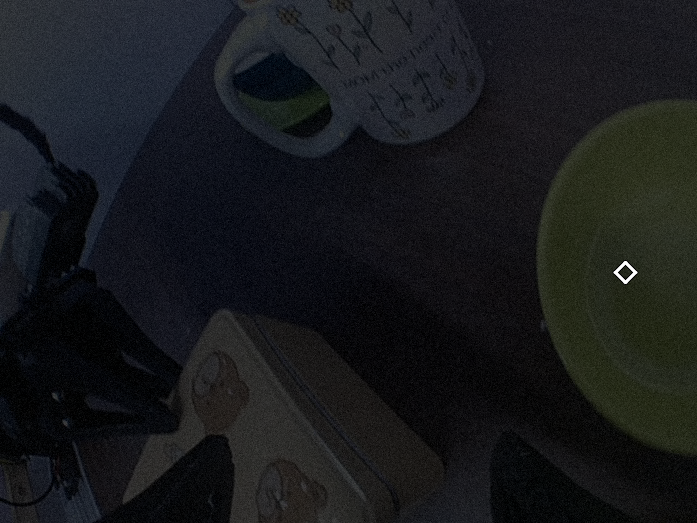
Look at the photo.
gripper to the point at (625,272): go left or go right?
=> right
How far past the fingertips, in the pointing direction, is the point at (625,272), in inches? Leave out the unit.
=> 1.8
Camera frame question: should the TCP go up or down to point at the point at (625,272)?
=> up
